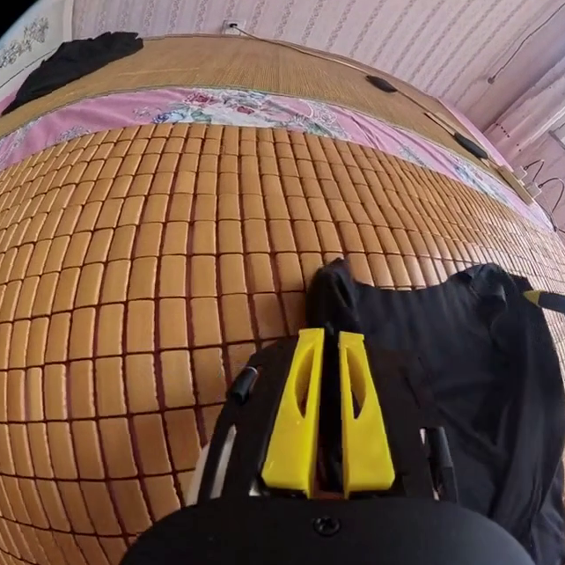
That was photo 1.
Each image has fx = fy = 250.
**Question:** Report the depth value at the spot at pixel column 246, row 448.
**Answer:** The spot at pixel column 246, row 448 sits about 0.063 m away.

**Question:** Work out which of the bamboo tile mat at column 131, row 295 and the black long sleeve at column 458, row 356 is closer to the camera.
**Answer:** Going with the bamboo tile mat.

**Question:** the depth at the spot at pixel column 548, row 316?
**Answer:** Its depth is about 0.324 m.

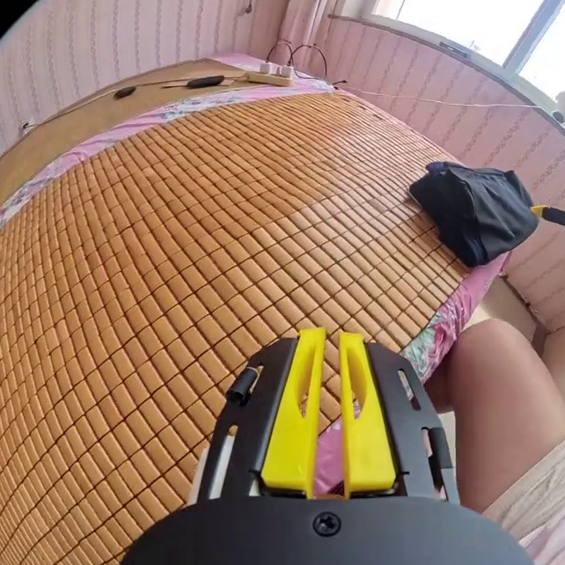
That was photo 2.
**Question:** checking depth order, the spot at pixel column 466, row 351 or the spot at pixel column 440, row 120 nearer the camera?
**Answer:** The spot at pixel column 466, row 351.

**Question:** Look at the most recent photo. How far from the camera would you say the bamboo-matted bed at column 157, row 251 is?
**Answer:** 0.390 m.

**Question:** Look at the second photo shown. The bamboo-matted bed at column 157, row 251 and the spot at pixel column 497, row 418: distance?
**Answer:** Straight line: 0.567 m.

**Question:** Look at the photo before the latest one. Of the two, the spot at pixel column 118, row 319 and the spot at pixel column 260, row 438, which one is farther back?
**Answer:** The spot at pixel column 118, row 319 is more distant.

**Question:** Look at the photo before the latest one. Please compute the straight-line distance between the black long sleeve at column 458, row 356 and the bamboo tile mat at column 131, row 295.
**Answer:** 0.321 m

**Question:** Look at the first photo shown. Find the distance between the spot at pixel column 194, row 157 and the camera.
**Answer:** About 0.290 m.

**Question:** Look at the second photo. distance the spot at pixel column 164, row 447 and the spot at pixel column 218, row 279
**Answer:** roughly 0.233 m

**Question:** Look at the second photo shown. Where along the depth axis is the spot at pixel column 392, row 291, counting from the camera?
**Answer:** It's about 0.369 m away.

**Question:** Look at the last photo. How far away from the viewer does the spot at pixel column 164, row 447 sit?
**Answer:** It's roughly 0.238 m from the lens.

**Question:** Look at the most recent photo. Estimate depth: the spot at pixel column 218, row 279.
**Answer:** It's roughly 0.362 m from the lens.

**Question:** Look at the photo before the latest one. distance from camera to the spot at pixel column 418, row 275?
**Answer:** 0.261 m or so.

